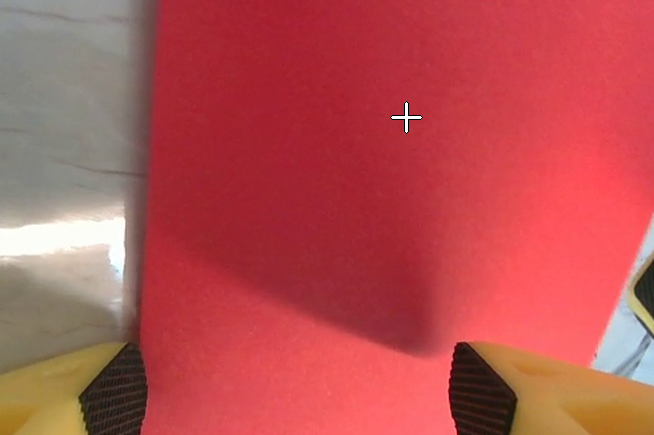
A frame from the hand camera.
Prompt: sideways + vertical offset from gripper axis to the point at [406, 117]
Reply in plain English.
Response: I'd say 20 mm to the right and 39 mm up.

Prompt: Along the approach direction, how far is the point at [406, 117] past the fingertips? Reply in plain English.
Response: About 22 mm along the axis.

